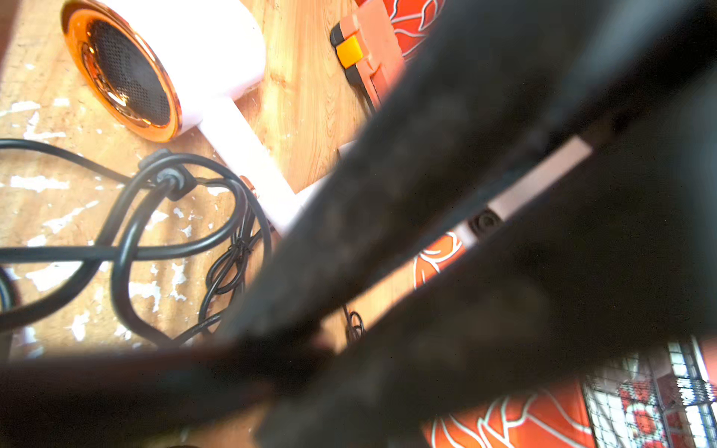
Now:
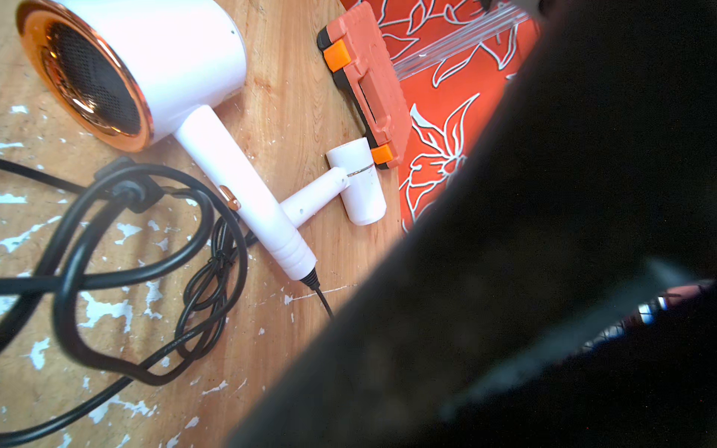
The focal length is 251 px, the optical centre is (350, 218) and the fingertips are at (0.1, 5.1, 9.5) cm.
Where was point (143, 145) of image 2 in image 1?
[171, 135]
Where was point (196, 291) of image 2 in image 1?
[218, 276]
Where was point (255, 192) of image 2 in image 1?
[272, 182]
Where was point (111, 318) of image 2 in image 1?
[141, 297]
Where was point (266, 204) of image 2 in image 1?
[283, 193]
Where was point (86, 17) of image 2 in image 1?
[122, 14]
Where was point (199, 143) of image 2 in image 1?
[221, 135]
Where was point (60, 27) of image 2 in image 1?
[99, 24]
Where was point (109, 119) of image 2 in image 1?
[140, 112]
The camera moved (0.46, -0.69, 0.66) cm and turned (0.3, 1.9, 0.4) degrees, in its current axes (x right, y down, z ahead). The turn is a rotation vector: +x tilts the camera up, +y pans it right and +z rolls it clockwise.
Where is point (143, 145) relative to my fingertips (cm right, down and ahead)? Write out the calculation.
In image 1: (171, 135)
Lens distortion: small
With the camera's turn undone = (171, 135) rotated by (-0.3, -1.9, -0.4) degrees = (158, 136)
Shift in x = 158 - 143 = 15 px
Pixels from centre = 158 - 350 = -192 px
Depth = (focal length × move right - pixels from centre × move ahead) / shift = (251 × 0.46 - (-192) × 0.66) / 15 = (115.46 - (-126.72)) / 15 = 242.18 / 15 = 16.1 cm
Right of the camera ≈ -13.3 cm
Down from the camera ≈ -4.4 cm
Offset = (right, down, depth) - fingertips = (-13.3, -4.4, 16.1) - (0.1, 5.1, 9.5) = (-13.4, -9.5, 6.6) cm
Between the fingers? no
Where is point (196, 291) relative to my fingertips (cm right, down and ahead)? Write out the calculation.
In image 1: (218, 276)
Lens distortion: small, but non-square pixels can throw off triangulation
Depth ≈ 20.3 cm
Right of the camera ≈ -12.5 cm
Down from the camera ≈ 5.5 cm
Offset = (right, down, depth) - fingertips = (-12.5, 5.5, 20.3) - (0.1, 5.1, 9.5) = (-12.6, 0.4, 10.8) cm
Between the fingers? no
